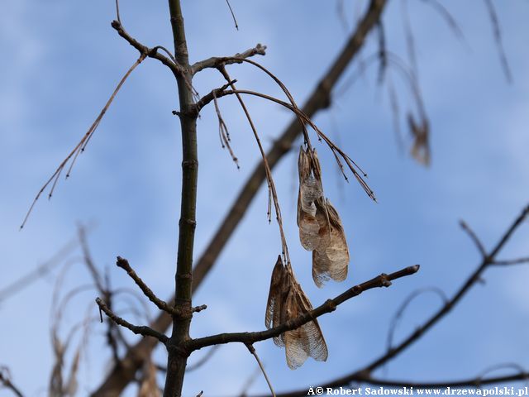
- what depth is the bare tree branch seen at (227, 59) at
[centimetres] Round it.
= 47
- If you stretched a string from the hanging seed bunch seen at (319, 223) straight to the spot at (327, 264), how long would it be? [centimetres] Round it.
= 2
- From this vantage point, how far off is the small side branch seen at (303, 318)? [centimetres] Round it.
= 42
